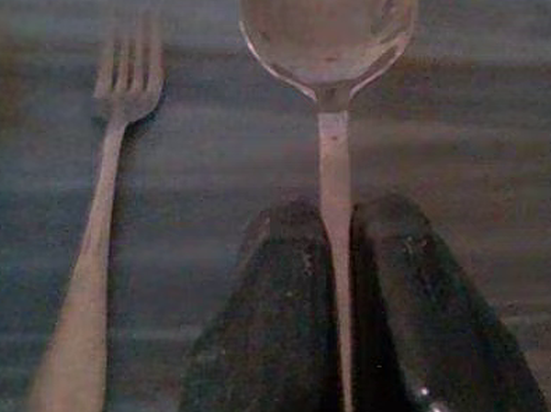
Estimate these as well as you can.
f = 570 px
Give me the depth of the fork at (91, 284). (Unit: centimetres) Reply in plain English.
Estimated at 14.3 cm.
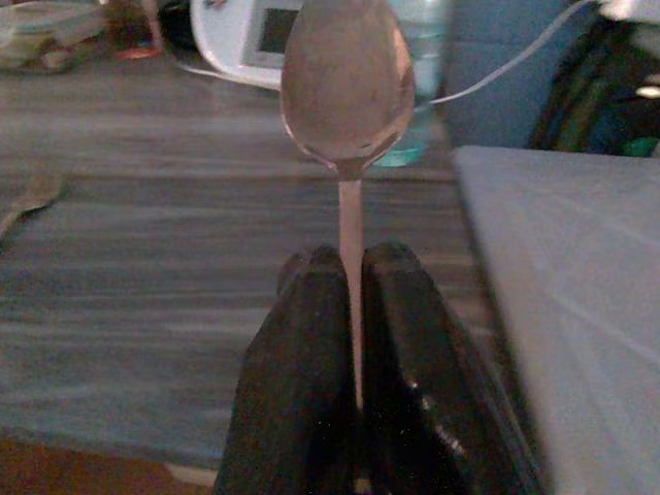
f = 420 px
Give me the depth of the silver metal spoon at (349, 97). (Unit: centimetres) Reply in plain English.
Estimated at 11.8 cm.
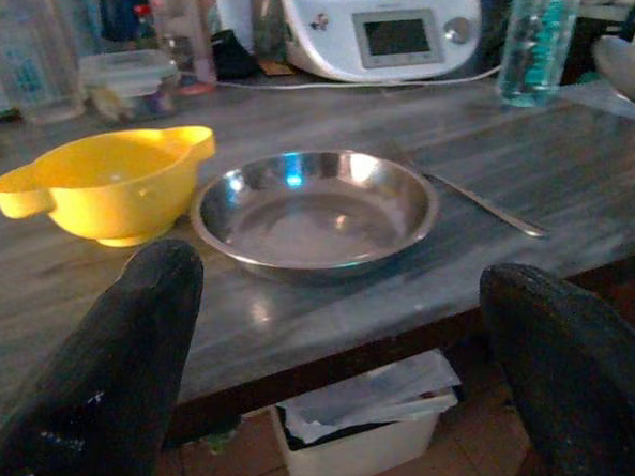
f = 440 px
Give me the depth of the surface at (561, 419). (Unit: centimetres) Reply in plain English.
Estimated at 7.2 cm.
